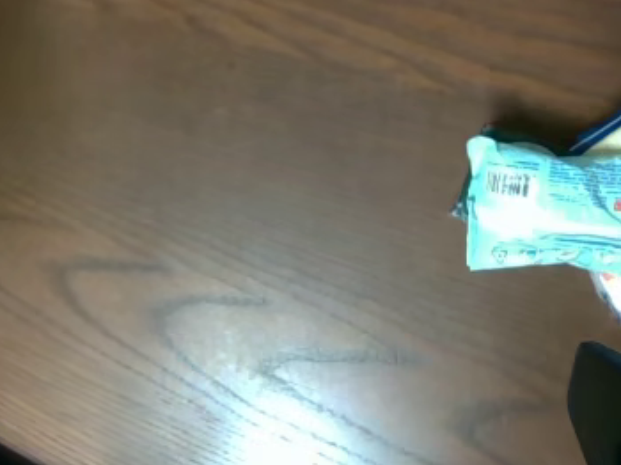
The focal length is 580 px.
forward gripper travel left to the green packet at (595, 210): 0.21 m
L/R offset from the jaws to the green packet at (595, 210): 0.18 m right
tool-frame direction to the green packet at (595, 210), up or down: down
